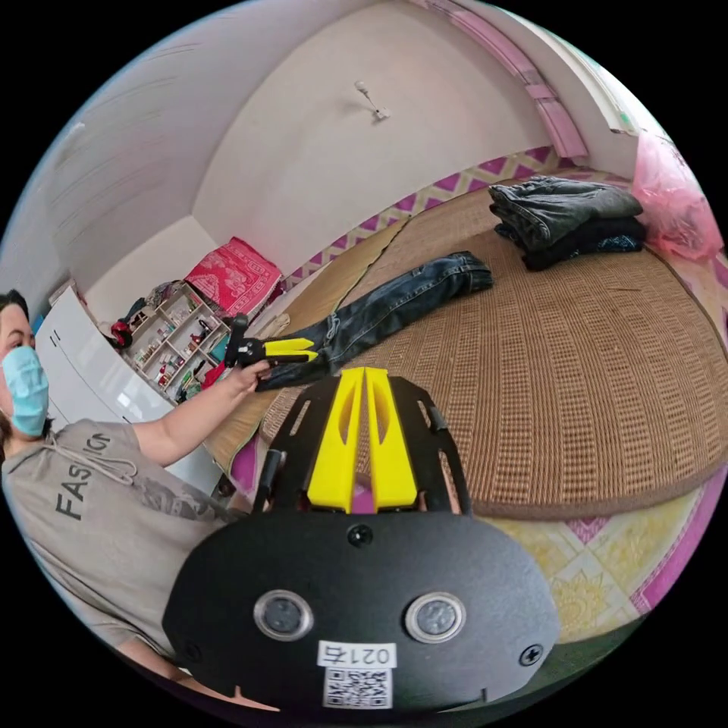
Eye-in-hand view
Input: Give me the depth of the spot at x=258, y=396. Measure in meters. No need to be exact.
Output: 0.62 m
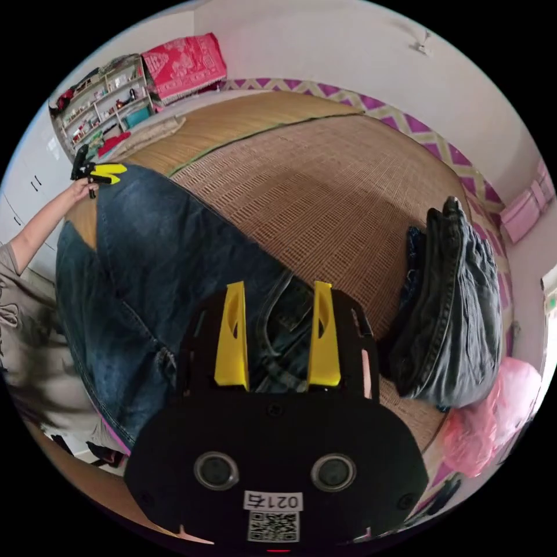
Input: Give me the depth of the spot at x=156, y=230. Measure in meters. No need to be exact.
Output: 0.24 m
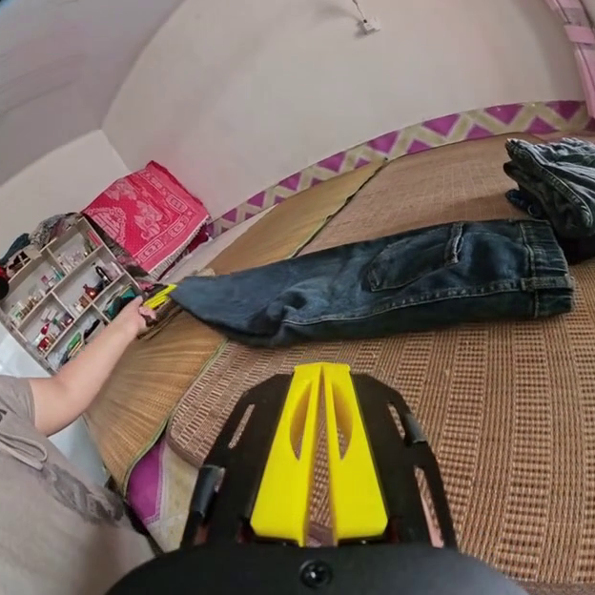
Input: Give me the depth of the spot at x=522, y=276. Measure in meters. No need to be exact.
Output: 0.23 m
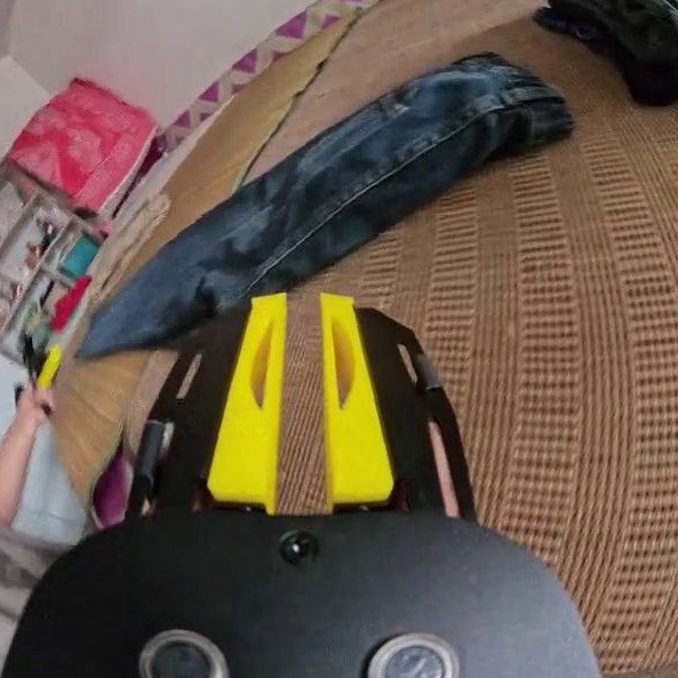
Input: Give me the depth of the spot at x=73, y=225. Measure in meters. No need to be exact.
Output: 1.82 m
